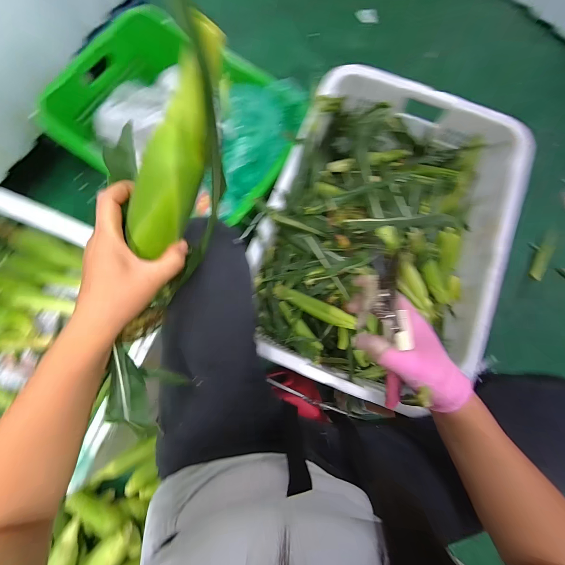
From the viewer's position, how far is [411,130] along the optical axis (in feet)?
2.25

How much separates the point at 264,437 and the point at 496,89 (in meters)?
1.85

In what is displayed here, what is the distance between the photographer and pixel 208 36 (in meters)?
0.19

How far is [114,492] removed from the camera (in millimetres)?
737

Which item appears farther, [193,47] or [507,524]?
[507,524]

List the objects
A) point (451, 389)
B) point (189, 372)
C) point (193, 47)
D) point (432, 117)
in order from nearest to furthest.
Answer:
point (193, 47) → point (451, 389) → point (189, 372) → point (432, 117)

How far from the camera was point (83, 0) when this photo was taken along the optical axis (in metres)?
0.79

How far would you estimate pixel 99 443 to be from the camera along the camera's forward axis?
49.7 centimetres

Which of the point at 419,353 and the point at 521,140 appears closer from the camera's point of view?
the point at 419,353

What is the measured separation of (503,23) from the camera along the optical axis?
3.904 ft

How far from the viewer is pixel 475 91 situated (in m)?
1.35

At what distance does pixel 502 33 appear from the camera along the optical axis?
1202 mm

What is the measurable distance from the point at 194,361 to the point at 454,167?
0.76 m

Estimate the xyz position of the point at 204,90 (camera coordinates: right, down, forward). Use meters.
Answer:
(-0.063, -0.157, 0.212)

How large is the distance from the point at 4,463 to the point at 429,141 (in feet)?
3.00

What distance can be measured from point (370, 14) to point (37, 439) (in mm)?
1612

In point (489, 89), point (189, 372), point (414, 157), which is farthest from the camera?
point (489, 89)

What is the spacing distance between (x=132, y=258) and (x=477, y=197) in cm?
76.0

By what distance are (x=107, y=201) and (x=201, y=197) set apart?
489 millimetres

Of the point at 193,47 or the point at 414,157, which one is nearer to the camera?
the point at 193,47

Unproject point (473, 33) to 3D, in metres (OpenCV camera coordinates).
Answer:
(0.943, -1.230, 1.285)

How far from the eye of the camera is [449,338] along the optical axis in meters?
0.55

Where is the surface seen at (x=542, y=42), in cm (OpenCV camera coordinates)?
(113.0, -104.2, 113.3)
